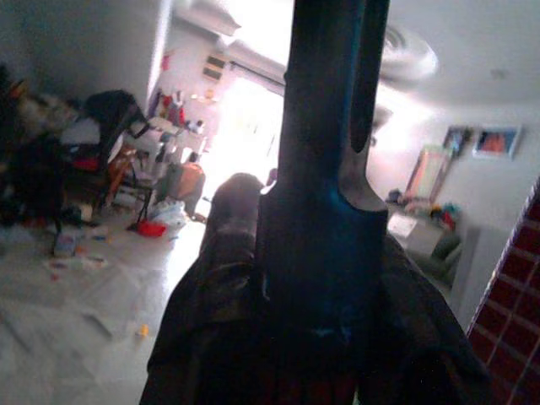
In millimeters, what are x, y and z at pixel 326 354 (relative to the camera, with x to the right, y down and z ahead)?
(9, 27, 61)

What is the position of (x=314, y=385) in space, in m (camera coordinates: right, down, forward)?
(0.007, 0.033, 0.062)

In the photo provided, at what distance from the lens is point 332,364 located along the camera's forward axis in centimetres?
6.1

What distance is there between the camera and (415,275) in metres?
0.065

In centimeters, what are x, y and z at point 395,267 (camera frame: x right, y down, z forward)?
(2.3, 1.3, 6.5)

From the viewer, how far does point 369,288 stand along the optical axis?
0.197 ft

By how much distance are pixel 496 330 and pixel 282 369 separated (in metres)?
0.672

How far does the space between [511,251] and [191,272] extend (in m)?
0.692

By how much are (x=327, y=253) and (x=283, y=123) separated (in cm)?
2.6

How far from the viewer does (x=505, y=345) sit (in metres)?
0.562

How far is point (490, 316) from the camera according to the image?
1.975 feet

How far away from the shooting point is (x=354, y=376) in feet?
0.203

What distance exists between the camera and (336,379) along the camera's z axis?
62 mm

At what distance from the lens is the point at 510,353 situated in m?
0.551

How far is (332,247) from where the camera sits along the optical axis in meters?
0.058
